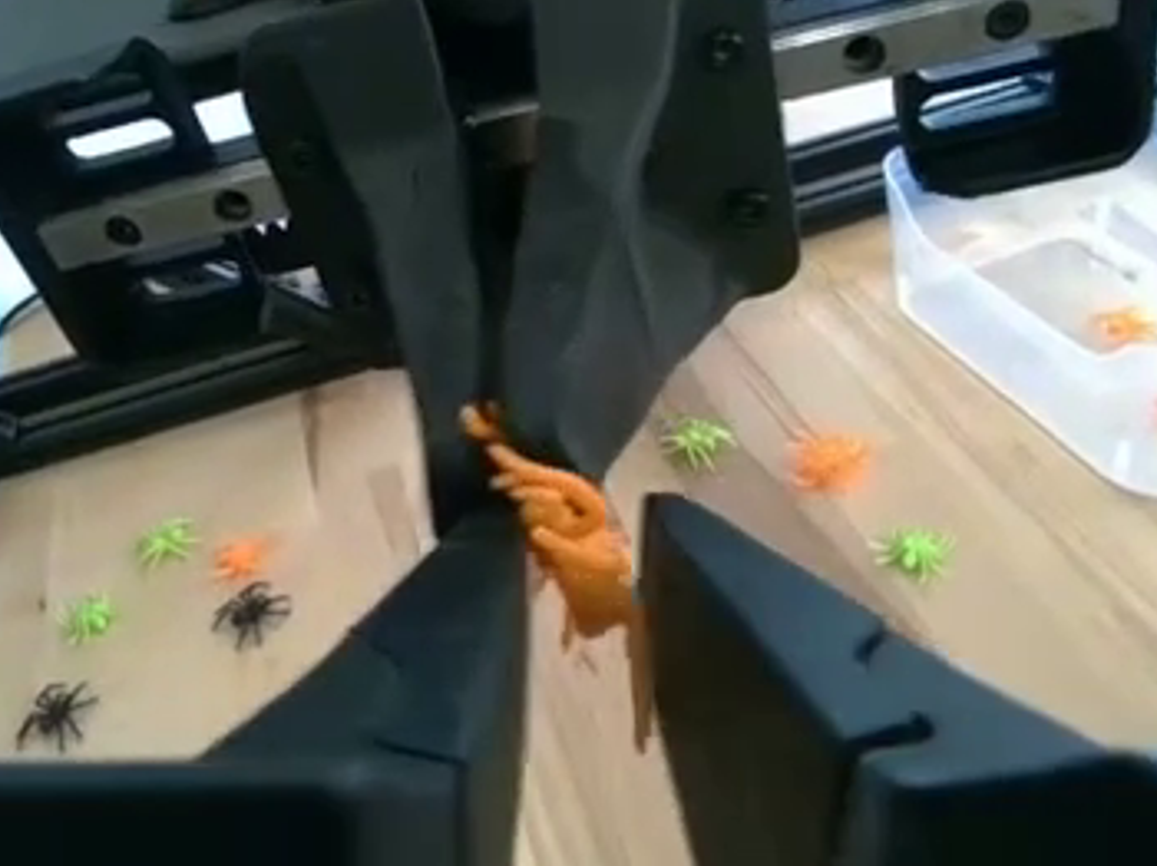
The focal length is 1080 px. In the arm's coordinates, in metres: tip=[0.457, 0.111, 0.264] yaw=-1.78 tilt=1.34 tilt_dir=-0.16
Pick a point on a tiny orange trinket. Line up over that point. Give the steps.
Tiny orange trinket: pixel (560, 523)
Where the gripper would land: (594, 535)
Gap right in the image ≈ -0.003 m
Gap up in the image ≈ -0.007 m
Image right, in the arm's axes = (cos(yaw), sin(yaw)) = (cos(-1.78), sin(-1.78)) = (-0.208, -0.978)
Image up, in the arm's axes = (-sin(yaw), cos(yaw)) = (0.978, -0.208)
Move = gap right × image right + gap up × image up = -0.003 × (-0.208, -0.978) + (-0.007) × (0.978, -0.208) = (-0.006, 0.004) m
New position = tip + move = (0.457, 0.111) + (-0.006, 0.004) = (0.451, 0.115) m
Distance to move = √((-0.006)² + 0.004²) = 0.007 m
Lined up already (within 0.02 m)? 0.007 < 0.02, so yes
